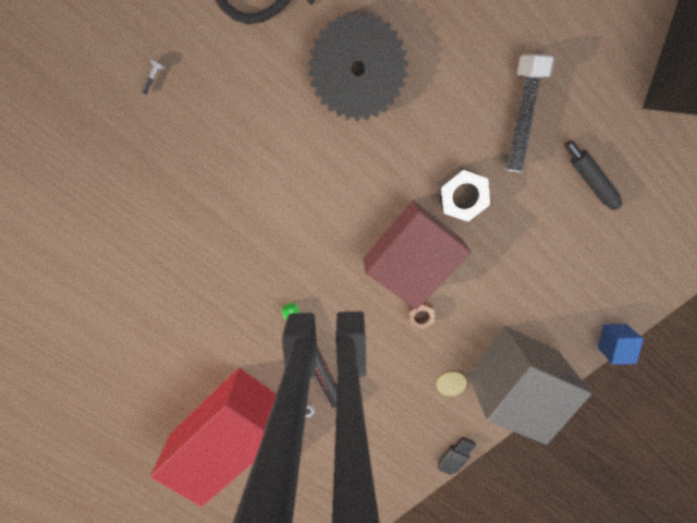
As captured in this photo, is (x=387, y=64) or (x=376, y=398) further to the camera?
(x=376, y=398)

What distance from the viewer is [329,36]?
0.222 metres

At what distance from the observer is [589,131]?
0.252 m

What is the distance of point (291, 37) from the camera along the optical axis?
0.231 metres

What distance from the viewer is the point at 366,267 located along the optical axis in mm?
262

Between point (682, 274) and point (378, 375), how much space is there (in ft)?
0.695

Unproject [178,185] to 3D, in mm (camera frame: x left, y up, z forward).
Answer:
(101, 45, 260)

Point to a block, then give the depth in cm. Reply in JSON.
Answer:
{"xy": [415, 255], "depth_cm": 25.4}

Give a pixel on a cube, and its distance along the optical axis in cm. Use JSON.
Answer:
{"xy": [527, 386], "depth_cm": 26.5}

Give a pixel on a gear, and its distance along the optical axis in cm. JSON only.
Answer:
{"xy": [363, 48], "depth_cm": 22.4}

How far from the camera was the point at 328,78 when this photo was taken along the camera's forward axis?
229mm

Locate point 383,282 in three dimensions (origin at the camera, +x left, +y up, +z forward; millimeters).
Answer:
(-21, -13, 260)

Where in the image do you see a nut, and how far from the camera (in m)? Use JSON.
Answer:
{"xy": [473, 202], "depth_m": 0.260}

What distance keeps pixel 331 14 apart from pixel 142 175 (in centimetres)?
13.9

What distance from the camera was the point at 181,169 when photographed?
0.842ft

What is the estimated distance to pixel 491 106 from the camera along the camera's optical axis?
0.807 feet

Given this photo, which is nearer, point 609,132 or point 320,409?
point 609,132

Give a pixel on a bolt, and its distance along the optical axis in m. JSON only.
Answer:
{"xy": [528, 102], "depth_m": 0.235}

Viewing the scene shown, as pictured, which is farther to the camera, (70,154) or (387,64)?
(70,154)

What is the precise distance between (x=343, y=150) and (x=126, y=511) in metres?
0.344

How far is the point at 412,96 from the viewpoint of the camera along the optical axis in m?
0.243

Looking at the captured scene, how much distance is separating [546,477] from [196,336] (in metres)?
1.363
